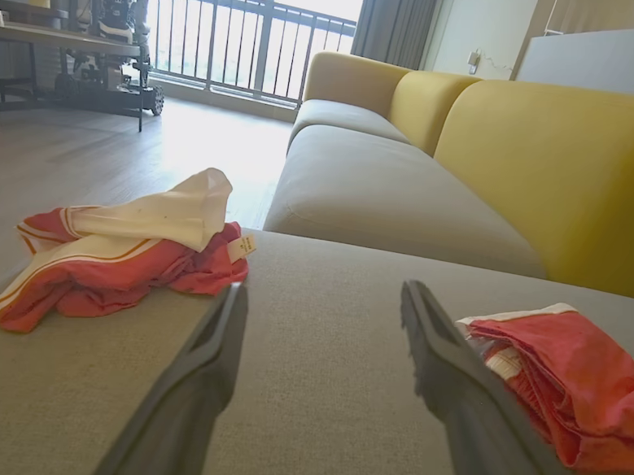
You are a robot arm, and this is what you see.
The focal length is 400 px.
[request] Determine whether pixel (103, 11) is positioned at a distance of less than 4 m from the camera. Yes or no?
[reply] Yes
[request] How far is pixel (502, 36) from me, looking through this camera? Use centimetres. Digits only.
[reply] 205.4
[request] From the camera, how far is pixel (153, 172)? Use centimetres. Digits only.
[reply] 183.9
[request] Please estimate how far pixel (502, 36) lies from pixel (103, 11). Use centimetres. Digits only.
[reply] 240.4
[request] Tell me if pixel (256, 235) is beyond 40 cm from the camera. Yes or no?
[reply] Yes
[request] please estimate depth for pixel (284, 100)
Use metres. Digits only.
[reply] 4.066
